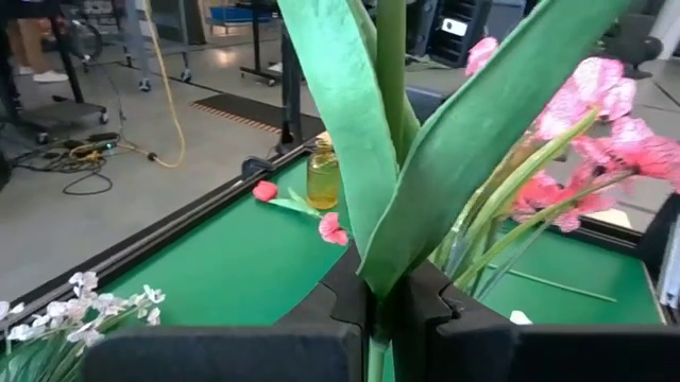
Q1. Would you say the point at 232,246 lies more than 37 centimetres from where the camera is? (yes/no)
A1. Yes

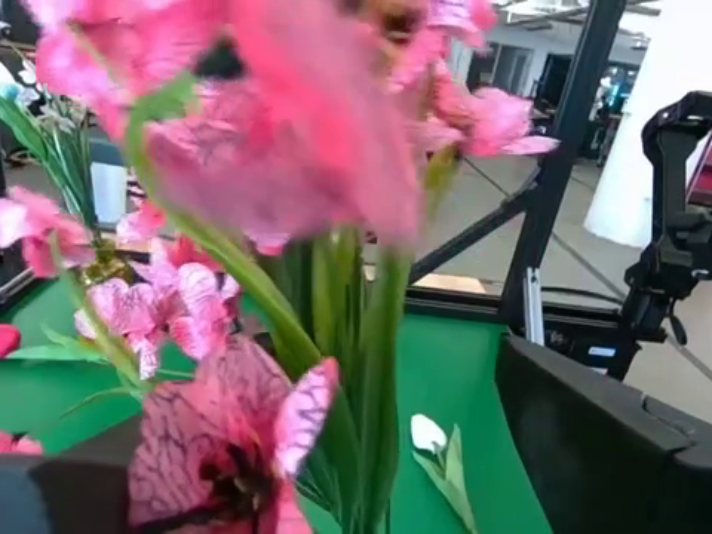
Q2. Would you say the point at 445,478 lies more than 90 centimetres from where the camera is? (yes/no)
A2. No

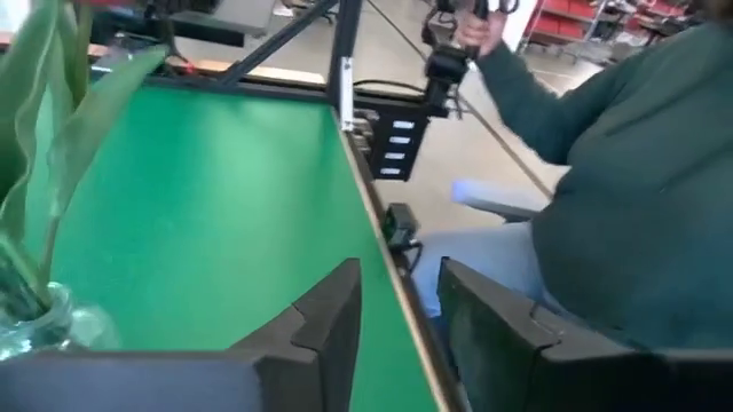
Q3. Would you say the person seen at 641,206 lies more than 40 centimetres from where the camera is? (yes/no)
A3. Yes

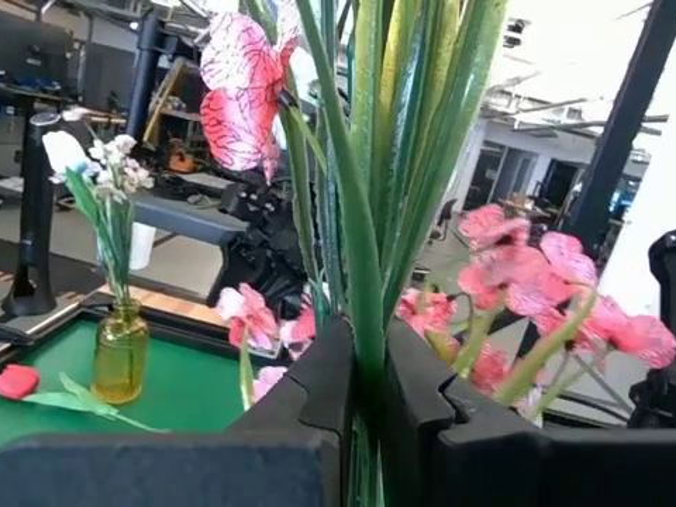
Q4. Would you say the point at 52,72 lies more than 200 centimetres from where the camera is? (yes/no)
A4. Yes

